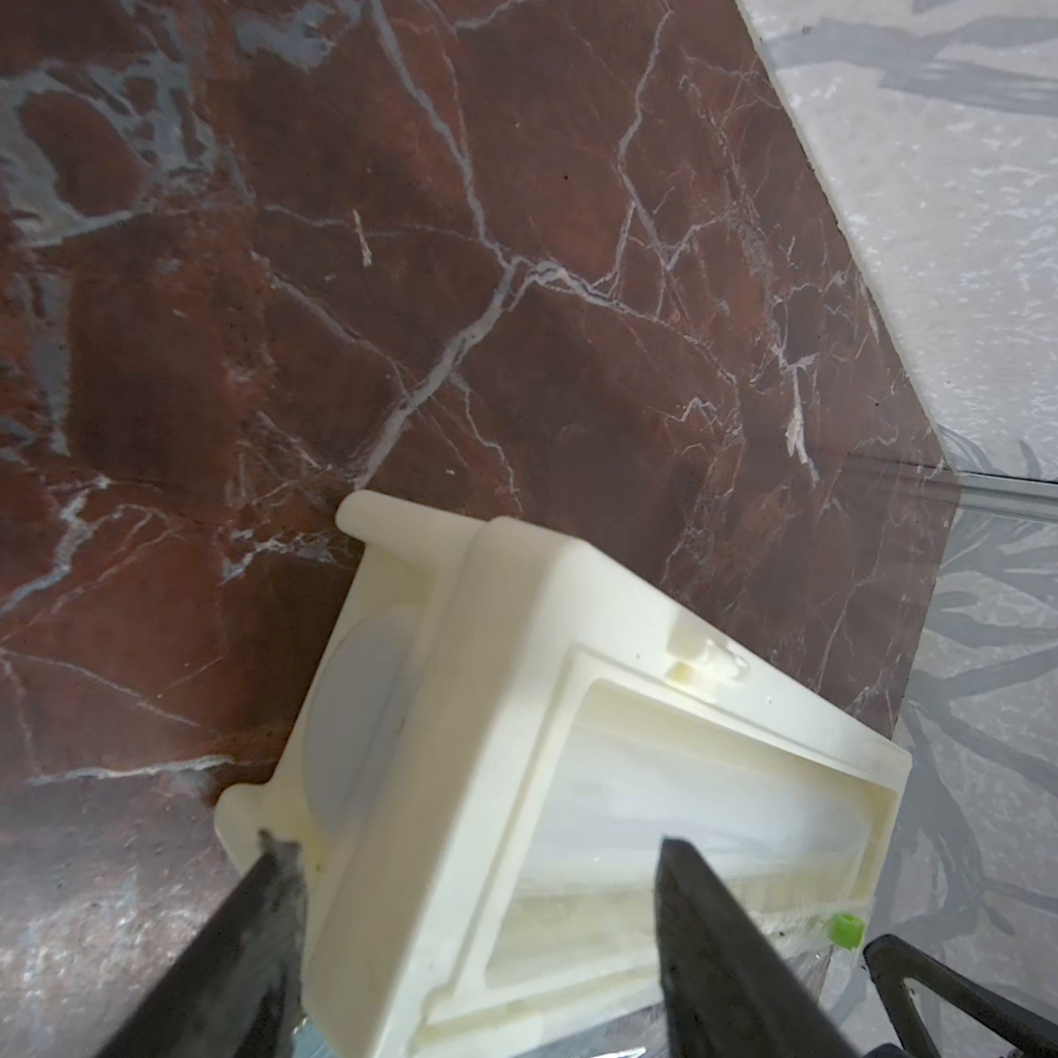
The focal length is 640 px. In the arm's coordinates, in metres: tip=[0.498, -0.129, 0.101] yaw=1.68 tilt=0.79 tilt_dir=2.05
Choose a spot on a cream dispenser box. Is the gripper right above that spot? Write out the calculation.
Cream dispenser box: pixel (489, 696)
Going straight down, the gripper lands at: (432, 836)
Gap right in the image ≈ 0.011 m
Gap up in the image ≈ 0.020 m
Image right, in the arm's axes = (cos(yaw), sin(yaw)) = (cos(1.68), sin(1.68)) = (-0.109, 0.994)
Image up, in the arm's axes = (-sin(yaw), cos(yaw)) = (-0.994, -0.109)
Move = gap right × image right + gap up × image up = 0.011 × (-0.109, 0.994) + 0.020 × (-0.994, -0.109) = (-0.021, 0.009) m
Goal = tip + move = (0.498, -0.129) + (-0.021, 0.009) = (0.477, -0.120) m
Distance to move = √((-0.021)² + 0.009²) = 0.023 m
Lined up (within 0.02 m)? 0.023 ≥ 0.02, so no
